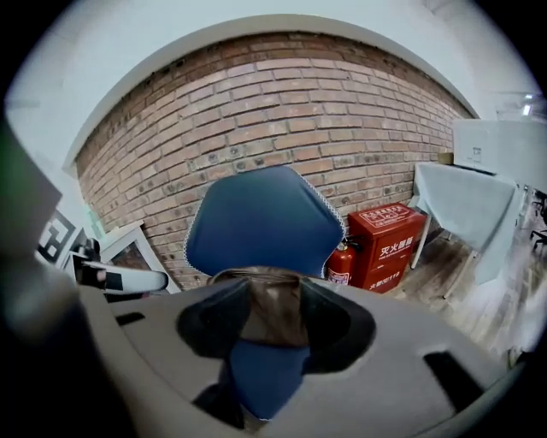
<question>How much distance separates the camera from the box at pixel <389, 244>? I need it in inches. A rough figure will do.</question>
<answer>Approx. 18 inches.</answer>
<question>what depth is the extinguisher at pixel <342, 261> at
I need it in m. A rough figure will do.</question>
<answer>Approx. 0.53 meters.</answer>
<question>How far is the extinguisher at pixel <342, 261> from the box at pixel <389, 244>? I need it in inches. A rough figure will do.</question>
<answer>Approx. 9 inches.</answer>
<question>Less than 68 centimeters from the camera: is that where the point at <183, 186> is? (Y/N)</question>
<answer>Y.</answer>
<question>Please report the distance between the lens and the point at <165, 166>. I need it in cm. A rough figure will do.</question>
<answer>Approx. 46 centimeters.</answer>
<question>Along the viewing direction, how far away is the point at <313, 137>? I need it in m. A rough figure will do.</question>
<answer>Approx. 0.47 meters.</answer>
